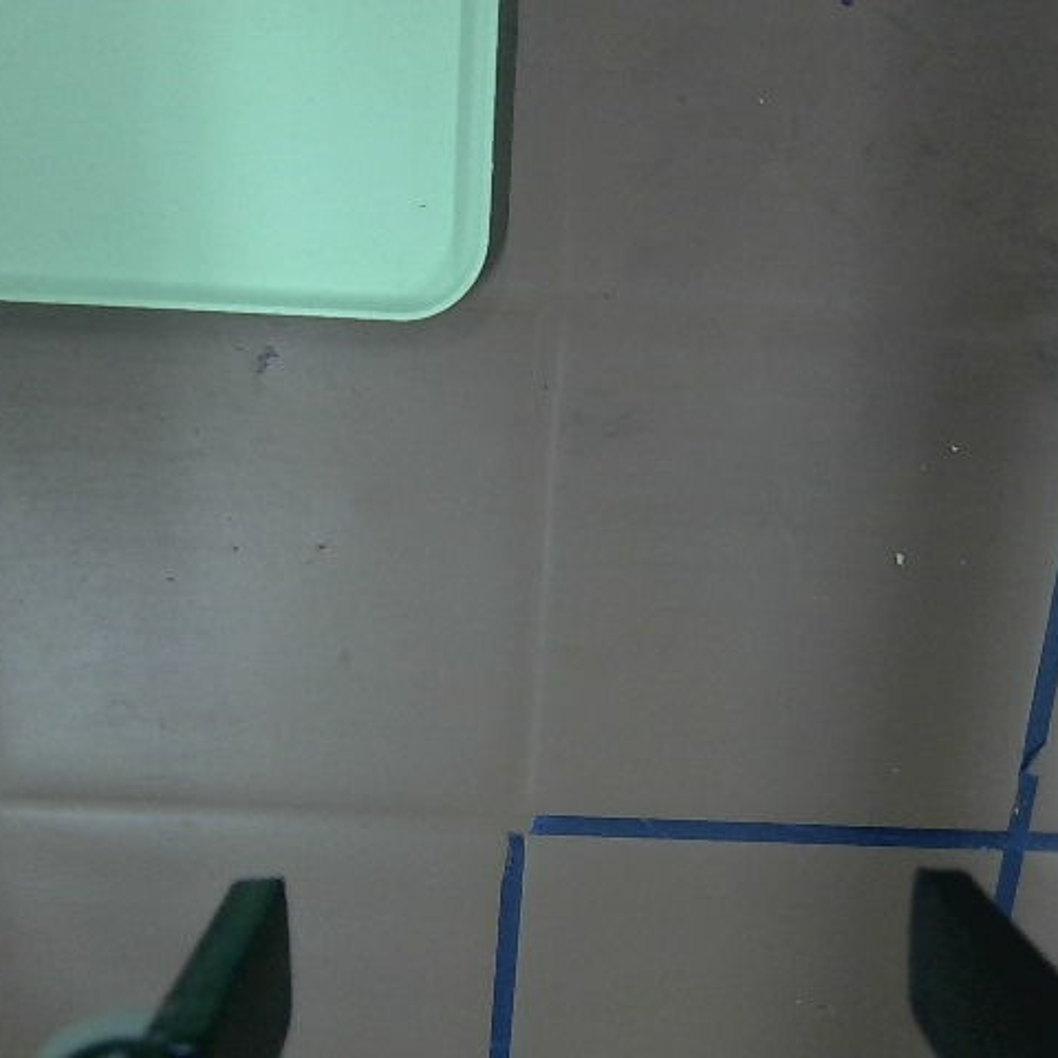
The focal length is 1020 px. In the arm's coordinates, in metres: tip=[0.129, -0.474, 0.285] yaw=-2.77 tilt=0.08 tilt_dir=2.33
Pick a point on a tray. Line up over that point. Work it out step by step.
Tray: pixel (142, 157)
Spot straight below the gripper: (531, 551)
Error right in the image: about -0.149 m
Error up in the image: about 0.163 m
Image right, in the arm's axes = (cos(yaw), sin(yaw)) = (cos(-2.77), sin(-2.77)) = (-0.932, -0.363)
Image up, in the arm's axes = (-sin(yaw), cos(yaw)) = (0.363, -0.932)
Move = error right * image right + error up * image up = -0.149 * (-0.932, -0.363) + 0.163 * (0.363, -0.932) = (0.198, -0.098) m
Goal = tip + move = (0.129, -0.474) + (0.198, -0.098) = (0.327, -0.572) m
Distance to move = sqrt(0.198^2 + (-0.098)^2) = 0.221 m
Lined up before moving (within 0.02 m)? 0.221 >= 0.02, so no
